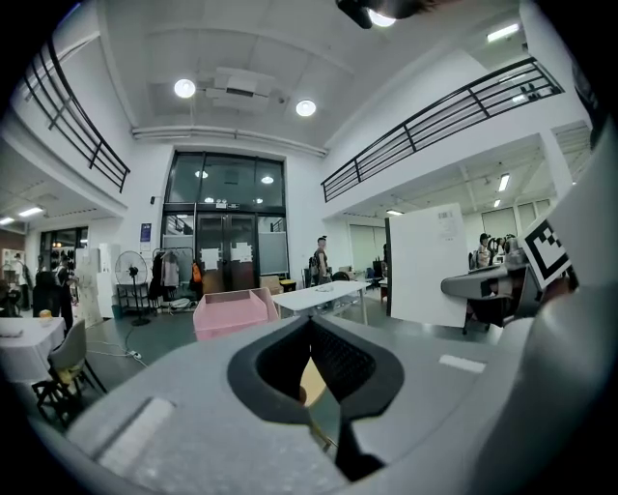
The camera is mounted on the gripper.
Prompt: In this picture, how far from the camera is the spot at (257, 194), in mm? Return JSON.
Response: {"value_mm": 4070}

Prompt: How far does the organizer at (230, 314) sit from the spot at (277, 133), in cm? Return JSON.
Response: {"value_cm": 507.6}

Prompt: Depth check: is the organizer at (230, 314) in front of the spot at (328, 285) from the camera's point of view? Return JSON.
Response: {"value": true}

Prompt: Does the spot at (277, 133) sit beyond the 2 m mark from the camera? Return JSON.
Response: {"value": true}

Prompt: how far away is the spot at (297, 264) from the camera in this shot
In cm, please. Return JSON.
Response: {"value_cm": 416.7}

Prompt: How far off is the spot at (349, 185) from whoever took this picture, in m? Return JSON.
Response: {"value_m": 3.769}

